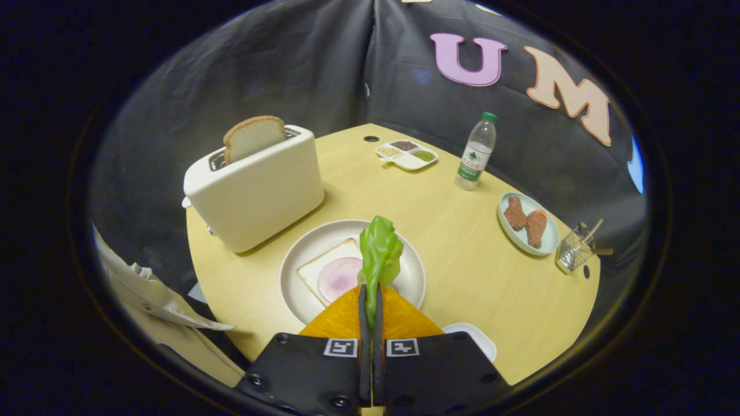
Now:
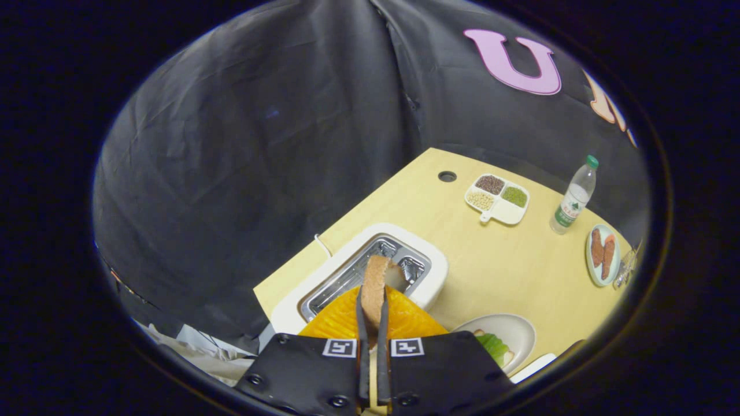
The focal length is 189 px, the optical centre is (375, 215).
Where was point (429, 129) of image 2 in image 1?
[373, 109]
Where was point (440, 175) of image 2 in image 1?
[366, 138]
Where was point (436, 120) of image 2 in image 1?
[382, 103]
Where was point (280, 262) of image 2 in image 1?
hidden
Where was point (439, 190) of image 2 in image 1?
[358, 145]
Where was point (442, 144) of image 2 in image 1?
[380, 122]
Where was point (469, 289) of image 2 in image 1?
[351, 204]
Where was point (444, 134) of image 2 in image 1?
[385, 114]
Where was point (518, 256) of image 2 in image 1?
[409, 192]
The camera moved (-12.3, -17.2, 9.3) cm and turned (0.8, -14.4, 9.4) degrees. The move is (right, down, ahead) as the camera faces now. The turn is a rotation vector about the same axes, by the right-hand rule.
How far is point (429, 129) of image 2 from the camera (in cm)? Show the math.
In image 1: (373, 109)
Lens distortion: too large to triangulate
Depth ≈ 69.2 cm
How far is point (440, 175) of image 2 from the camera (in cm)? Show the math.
In image 1: (366, 138)
Lens distortion: too large to triangulate
Depth ≈ 52.8 cm
